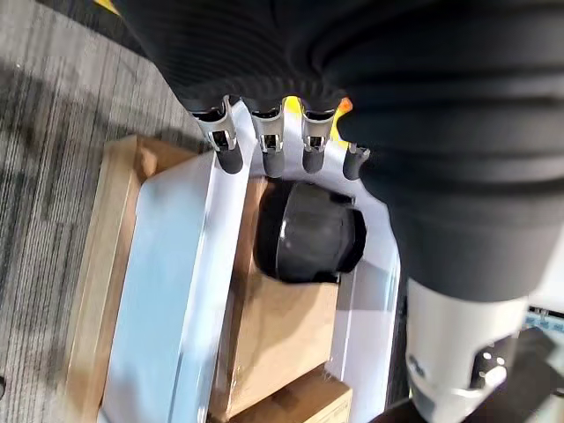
point (x=120, y=322) range from camera: 0.428 meters
point (x=15, y=291) ↔ point (x=105, y=92) distance: 0.435 meters
point (x=414, y=329)–point (x=33, y=22) distance: 0.772 meters
point (x=15, y=291) depth (from camera): 0.513 meters
